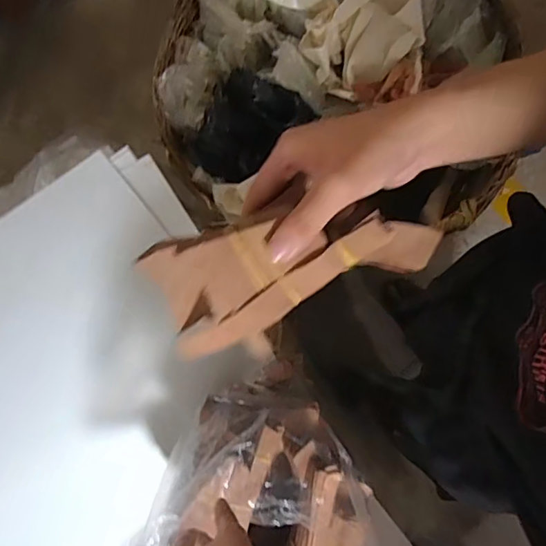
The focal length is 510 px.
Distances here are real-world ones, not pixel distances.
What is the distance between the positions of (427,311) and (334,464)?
0.677ft

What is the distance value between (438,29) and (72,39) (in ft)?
4.099

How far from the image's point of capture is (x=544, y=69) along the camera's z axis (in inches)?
13.18

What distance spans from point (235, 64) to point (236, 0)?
0.377 feet

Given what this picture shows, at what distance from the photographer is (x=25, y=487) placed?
86.4 centimetres

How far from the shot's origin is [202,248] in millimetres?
337

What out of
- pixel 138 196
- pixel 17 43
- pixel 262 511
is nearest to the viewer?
pixel 262 511

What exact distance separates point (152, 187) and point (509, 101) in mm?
643

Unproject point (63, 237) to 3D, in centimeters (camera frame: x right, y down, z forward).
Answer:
(-34.8, -5.9, 84.4)

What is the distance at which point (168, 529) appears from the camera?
53.2 cm

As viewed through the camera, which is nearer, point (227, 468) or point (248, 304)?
point (248, 304)

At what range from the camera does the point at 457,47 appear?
939 mm

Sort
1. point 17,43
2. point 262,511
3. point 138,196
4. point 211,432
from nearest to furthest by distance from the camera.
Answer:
point 262,511
point 211,432
point 138,196
point 17,43

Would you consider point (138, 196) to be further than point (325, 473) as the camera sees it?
Yes

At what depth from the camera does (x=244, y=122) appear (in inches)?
35.56

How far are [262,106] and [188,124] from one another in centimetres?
18.0

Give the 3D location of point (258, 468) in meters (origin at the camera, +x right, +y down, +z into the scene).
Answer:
(-0.016, 0.226, 0.585)

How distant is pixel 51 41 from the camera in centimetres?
166.8

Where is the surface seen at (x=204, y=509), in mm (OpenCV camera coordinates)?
(-77, 265, 569)

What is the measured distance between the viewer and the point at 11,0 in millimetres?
1568

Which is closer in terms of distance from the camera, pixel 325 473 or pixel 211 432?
pixel 325 473

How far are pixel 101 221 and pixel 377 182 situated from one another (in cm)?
62.9

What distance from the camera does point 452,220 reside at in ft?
2.801
